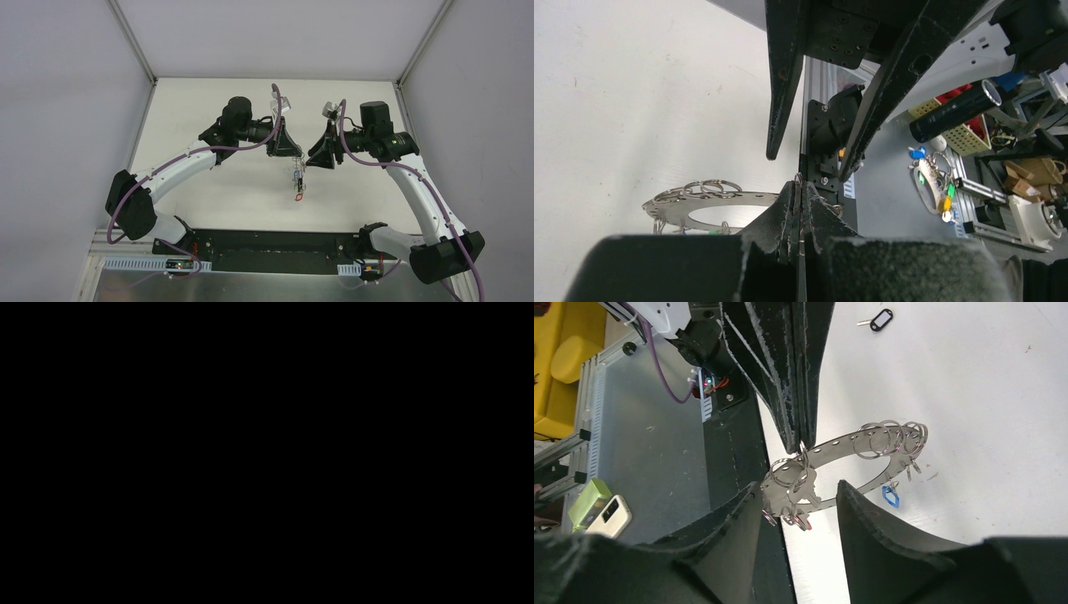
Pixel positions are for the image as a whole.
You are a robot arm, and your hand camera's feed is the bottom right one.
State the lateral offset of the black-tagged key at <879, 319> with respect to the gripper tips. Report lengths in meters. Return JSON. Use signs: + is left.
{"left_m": -0.134}
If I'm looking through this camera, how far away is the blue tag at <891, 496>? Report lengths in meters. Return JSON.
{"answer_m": 0.377}
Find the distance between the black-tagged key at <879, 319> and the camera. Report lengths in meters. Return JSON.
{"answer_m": 0.461}
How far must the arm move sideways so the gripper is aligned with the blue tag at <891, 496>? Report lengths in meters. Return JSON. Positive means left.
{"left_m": -0.125}
